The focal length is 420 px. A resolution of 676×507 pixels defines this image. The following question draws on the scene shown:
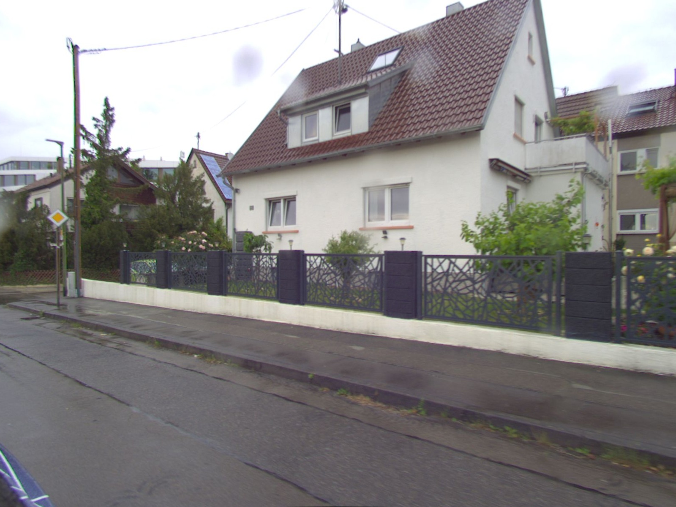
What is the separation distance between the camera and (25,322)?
457 inches

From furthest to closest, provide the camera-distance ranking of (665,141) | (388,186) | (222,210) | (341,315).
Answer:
(222,210)
(665,141)
(388,186)
(341,315)

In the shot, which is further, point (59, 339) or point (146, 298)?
point (146, 298)

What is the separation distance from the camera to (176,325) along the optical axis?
38.4ft

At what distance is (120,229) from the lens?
2633 centimetres

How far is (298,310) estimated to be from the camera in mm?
8537

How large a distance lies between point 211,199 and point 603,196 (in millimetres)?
30650

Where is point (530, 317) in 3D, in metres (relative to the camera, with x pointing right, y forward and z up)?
(2.76, 6.04, -0.89)

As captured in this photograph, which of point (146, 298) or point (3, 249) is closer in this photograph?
point (146, 298)

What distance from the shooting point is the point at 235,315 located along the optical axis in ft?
32.6

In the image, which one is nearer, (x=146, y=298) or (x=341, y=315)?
(x=341, y=315)

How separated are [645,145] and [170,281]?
67.9 ft

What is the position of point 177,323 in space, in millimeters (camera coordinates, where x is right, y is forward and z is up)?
(-3735, 9804, -1576)

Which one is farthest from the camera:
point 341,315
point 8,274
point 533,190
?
point 8,274

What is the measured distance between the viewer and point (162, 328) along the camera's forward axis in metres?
12.3

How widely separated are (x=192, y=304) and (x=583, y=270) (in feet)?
29.9

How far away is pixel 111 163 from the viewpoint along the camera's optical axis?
27.9m

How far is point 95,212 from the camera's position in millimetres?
26849

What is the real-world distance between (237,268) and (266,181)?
6.03 m

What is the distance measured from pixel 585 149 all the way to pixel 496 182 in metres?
3.34

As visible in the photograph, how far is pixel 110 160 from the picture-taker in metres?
27.3

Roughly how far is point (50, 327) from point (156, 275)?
11.2 feet

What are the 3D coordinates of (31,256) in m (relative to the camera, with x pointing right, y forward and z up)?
(-17.44, 24.02, -0.18)
